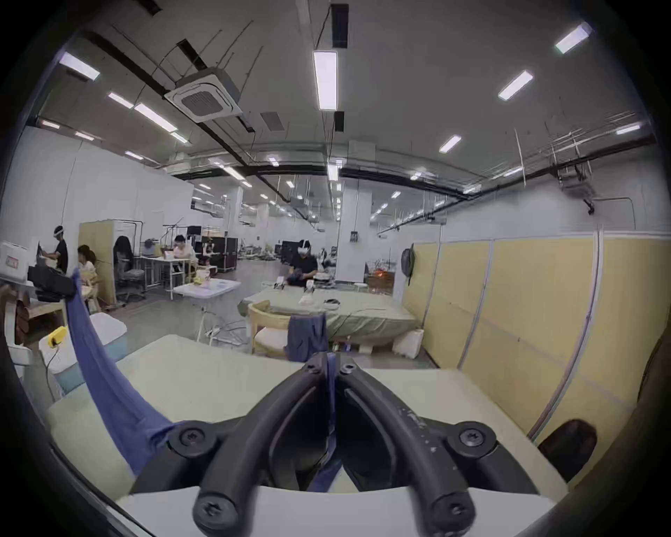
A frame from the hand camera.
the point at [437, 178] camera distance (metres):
6.71
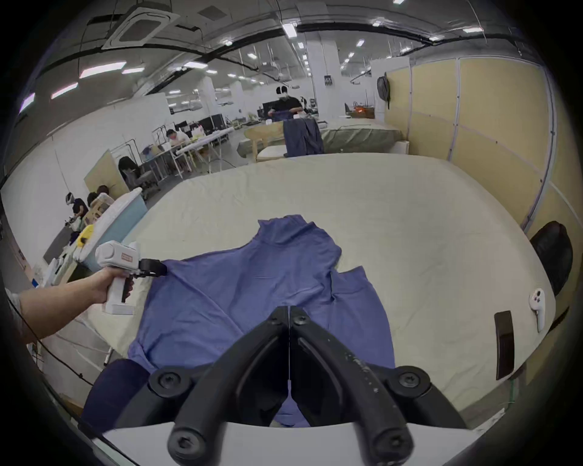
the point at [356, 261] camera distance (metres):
0.37
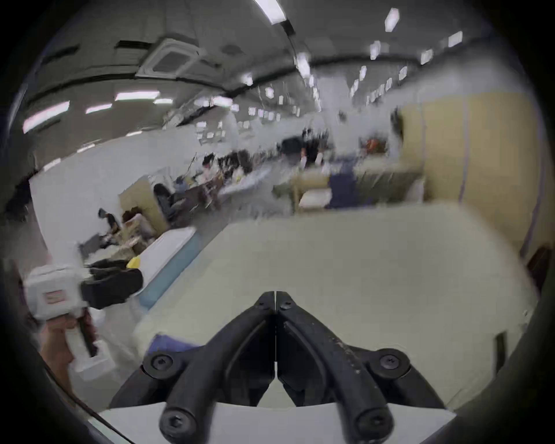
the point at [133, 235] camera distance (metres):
2.15
